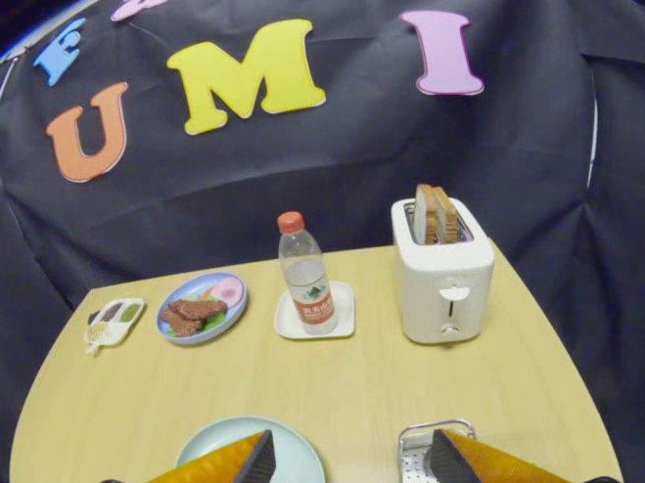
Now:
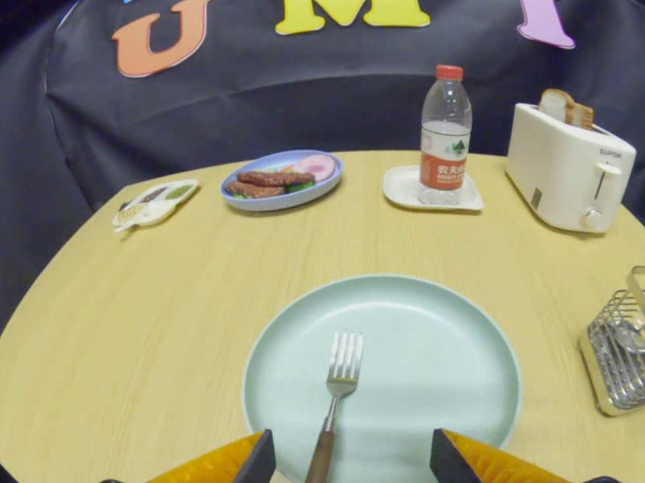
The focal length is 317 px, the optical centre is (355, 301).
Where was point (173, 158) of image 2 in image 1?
[126, 263]
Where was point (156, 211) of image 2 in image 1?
[114, 333]
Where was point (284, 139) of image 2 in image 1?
[214, 244]
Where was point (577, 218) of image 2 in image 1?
[436, 334]
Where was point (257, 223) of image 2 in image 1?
[184, 353]
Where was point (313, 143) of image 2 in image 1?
[238, 248]
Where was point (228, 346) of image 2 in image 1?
[170, 456]
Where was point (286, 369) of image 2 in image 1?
hidden
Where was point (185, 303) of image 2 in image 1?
[143, 423]
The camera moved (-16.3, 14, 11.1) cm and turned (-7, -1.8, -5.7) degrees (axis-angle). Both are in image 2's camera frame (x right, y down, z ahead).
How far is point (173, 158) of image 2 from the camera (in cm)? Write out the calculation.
Same point in image 1: (126, 263)
Lens distortion: too large to triangulate
Depth ≈ 65.9 cm
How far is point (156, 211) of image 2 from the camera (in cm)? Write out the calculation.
Same point in image 1: (114, 333)
Lens distortion: too large to triangulate
Depth ≈ 44.9 cm
